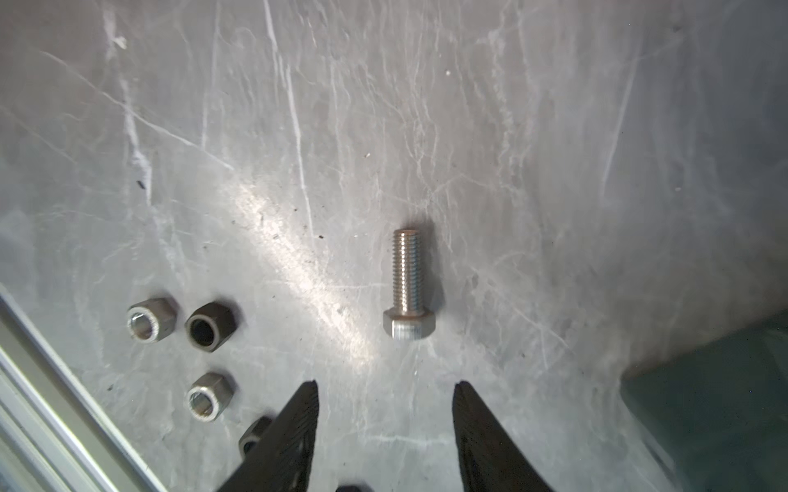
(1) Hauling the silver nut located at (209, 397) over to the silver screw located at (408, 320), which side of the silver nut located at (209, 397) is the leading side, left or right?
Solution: Right
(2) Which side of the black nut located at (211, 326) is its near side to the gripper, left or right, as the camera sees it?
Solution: Right
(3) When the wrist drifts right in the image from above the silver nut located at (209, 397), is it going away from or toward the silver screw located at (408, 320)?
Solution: Toward
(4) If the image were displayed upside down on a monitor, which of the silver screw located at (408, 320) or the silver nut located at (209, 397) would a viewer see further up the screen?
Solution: The silver nut
